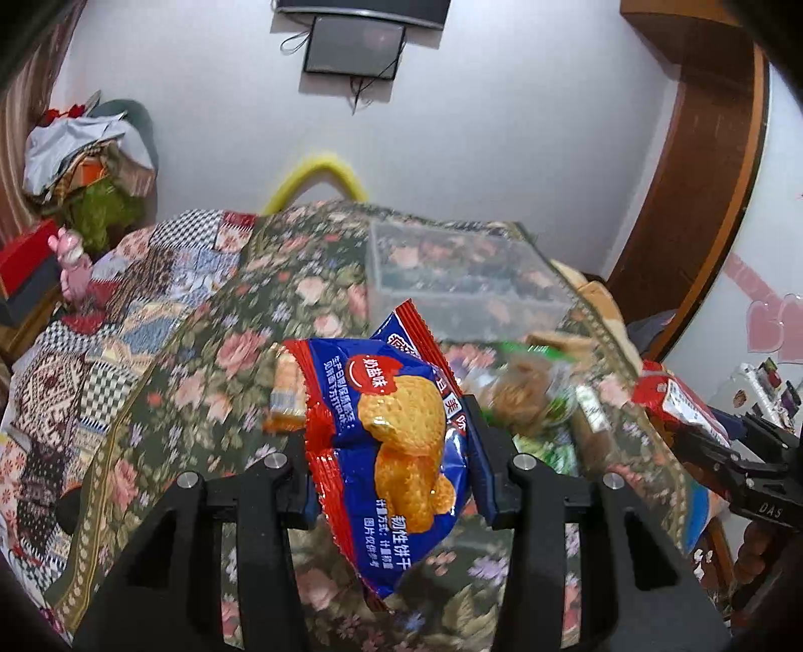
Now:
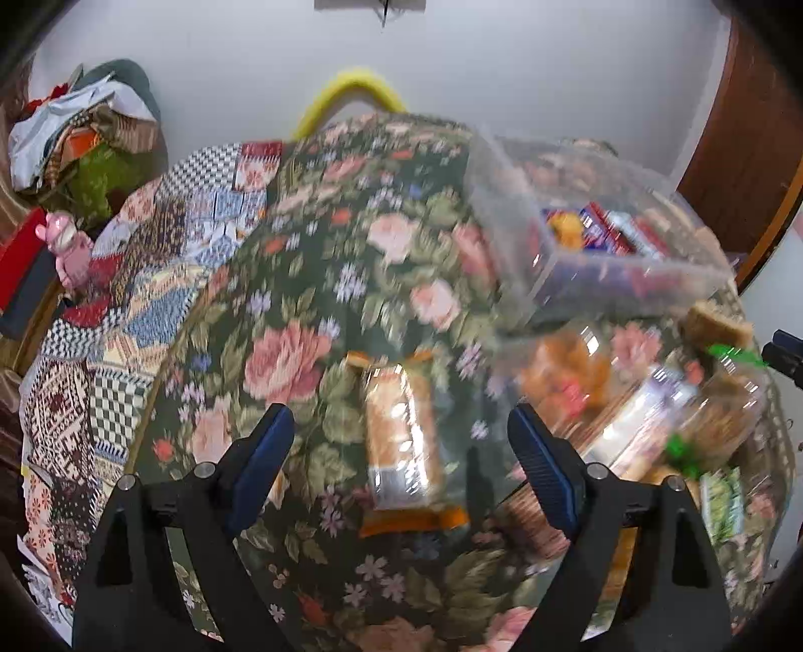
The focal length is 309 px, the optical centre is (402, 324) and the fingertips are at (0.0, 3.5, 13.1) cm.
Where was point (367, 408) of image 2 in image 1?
[277, 366]
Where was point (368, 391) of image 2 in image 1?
[278, 358]
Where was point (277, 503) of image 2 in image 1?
[222, 419]
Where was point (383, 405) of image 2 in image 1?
[285, 364]
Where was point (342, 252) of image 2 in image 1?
[280, 296]
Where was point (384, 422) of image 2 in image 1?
[284, 371]
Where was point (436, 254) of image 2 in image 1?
[334, 301]
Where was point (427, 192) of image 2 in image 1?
[340, 265]
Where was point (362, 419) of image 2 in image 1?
[274, 373]
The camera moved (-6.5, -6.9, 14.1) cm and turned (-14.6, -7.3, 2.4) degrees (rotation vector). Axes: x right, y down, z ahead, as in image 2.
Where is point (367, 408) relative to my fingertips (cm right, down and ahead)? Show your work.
Same point in image 1: (277, 366)
Lens distortion: small
Corrected for the turn = (277, 366) rotated by (14.6, 7.3, -2.4) degrees = (321, 291)
Shift in y = 291 - 408 = -117 px
Pixels from centre = 291 - 324 = -33 px
Depth = (focal length * move down - pixels from centre * move ahead) / shift = (309 * (-6.9) - (-33) * 14.1) / (-117) = (-2132.1 - (-465.3)) / (-117) = -1666.8 / (-117) = 14.2 cm
Right of the camera: about -1.7 cm
Down from the camera: about 4.0 cm
Offset = (right, down, depth) - fingertips = (-1.7, 4.0, 14.2) - (0.0, 3.5, 13.1) = (-1.7, 0.5, 1.1) cm
Would closing now pinch that exact spot? maybe
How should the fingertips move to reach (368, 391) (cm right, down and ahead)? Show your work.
Same point in image 1: (278, 358)
Lens distortion: small
Corrected for the turn = (278, 358) rotated by (14.6, 7.3, -2.4) degrees = (321, 283)
Shift in y = 283 - 391 = -108 px
Pixels from centre = 283 - 324 = -41 px
Depth = (focal length * move down - pixels from centre * move ahead) / shift = (309 * (-6.9) - (-41) * 14.1) / (-108) = (-2132.1 - (-578.1)) / (-108) = -1554 / (-108) = 14.4 cm
Right of the camera = (x - centre x) * depth / focal length = (368 - 402) * 14.4 / 309 = -1.6 cm
Down from the camera = (y - centre y) * depth / focal length = (391 - 324) * 14.4 / 309 = 3.1 cm
Offset = (right, down, depth) - fingertips = (-1.6, 3.1, 14.4) - (0.0, 3.5, 13.1) = (-1.6, -0.4, 1.3) cm
Would closing now pinch that exact spot? maybe
